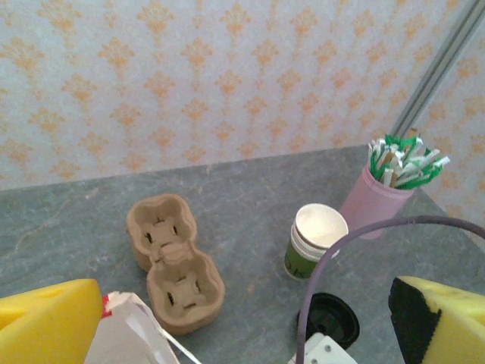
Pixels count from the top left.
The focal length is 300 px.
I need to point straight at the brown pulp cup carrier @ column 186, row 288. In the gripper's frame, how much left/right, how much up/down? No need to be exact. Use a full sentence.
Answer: To line the gripper up with the brown pulp cup carrier @ column 186, row 288 in its own frame, it should move 9 centimetres to the left and 29 centimetres down.
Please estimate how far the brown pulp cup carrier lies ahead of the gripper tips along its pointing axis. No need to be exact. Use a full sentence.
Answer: The forward offset of the brown pulp cup carrier from the gripper's fingertips along the gripper's axis is 29 centimetres.
